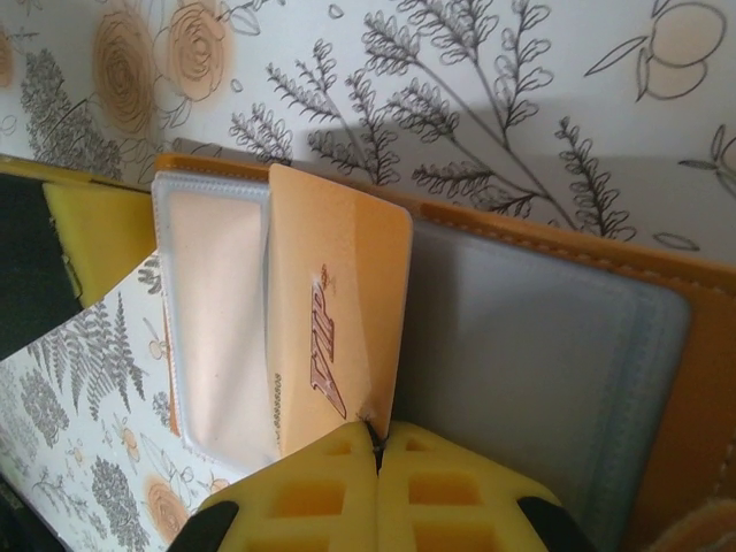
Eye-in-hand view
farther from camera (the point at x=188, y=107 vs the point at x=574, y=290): point at x=188, y=107
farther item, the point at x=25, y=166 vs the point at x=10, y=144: point at x=10, y=144
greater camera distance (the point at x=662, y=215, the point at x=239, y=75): point at x=239, y=75
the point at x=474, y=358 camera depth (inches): 3
